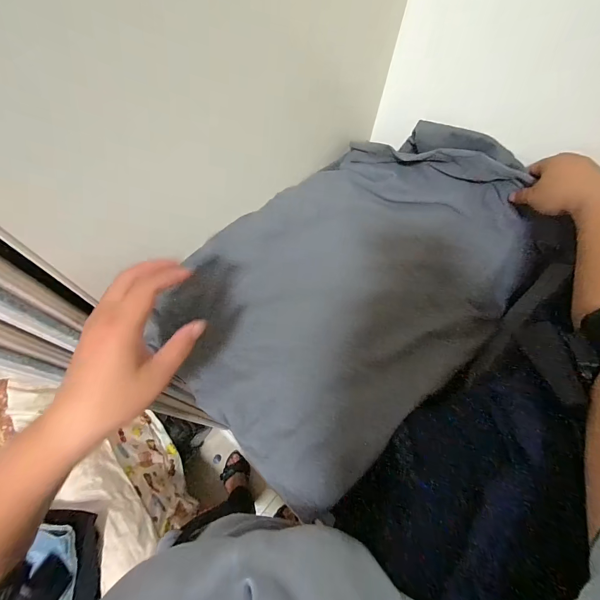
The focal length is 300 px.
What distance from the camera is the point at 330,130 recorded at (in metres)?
0.460

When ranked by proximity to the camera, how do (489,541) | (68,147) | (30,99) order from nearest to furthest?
(489,541) → (30,99) → (68,147)

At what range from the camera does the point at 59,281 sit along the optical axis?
254 mm

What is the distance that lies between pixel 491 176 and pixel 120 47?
18.17 inches

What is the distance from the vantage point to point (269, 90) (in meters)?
0.427

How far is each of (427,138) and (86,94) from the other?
42.4 centimetres

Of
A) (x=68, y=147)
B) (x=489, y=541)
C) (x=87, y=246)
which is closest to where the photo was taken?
(x=489, y=541)

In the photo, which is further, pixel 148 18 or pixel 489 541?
pixel 148 18

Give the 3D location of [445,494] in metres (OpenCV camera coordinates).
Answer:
(0.116, 0.155, 0.235)

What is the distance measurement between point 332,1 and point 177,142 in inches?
10.78

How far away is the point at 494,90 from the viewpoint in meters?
0.617

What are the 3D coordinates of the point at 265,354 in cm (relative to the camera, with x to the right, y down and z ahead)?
(-4.0, 6.2, 33.7)

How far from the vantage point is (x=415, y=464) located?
25.8 centimetres

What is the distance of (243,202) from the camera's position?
466mm

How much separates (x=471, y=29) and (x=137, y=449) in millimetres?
1424

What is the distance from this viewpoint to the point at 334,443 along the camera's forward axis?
298mm

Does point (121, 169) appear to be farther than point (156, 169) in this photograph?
No

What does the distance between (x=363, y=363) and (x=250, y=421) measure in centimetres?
13.7

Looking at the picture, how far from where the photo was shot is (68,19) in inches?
10.25

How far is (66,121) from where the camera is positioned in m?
0.270

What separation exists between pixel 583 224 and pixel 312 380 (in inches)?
11.88

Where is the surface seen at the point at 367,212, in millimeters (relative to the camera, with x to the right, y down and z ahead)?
(95, -124, 418)
